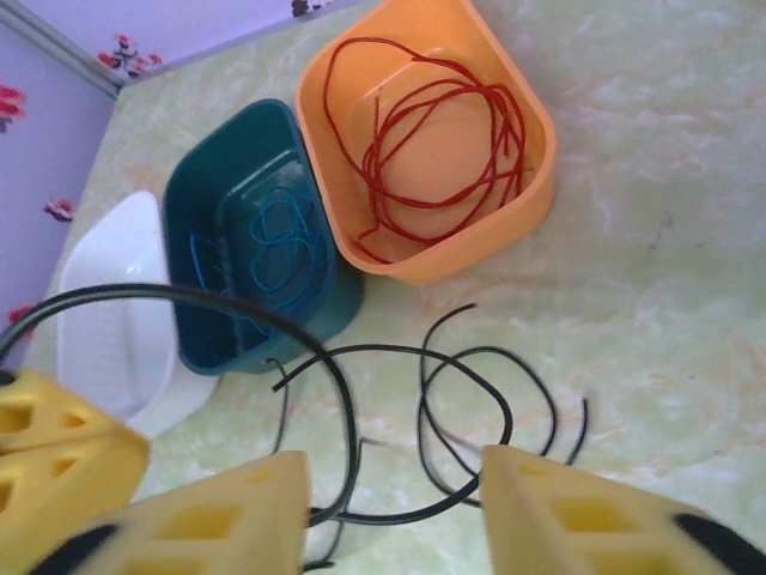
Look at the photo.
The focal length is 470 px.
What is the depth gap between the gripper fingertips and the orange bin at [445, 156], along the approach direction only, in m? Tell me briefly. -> 0.334m along the approach axis.
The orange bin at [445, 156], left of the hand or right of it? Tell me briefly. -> right
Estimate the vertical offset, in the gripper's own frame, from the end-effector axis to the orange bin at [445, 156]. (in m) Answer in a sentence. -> Shift 0.009m up to line up.
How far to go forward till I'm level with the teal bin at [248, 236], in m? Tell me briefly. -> Roughly 0.386m.
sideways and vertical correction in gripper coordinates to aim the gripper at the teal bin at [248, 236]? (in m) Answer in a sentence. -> Go 0.143m left and 0.080m down.
